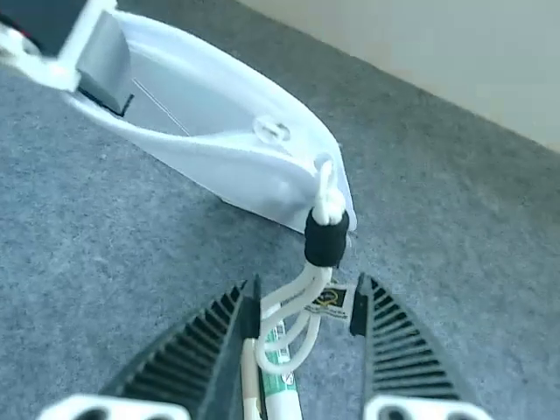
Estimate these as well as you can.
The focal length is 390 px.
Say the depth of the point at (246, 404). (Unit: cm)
23.6 cm
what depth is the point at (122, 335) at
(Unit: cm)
26.9 cm
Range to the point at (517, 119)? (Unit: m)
0.430 m
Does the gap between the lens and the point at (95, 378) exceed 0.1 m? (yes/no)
Yes
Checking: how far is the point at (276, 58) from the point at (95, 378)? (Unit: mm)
417 mm
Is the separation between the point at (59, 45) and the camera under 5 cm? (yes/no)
No
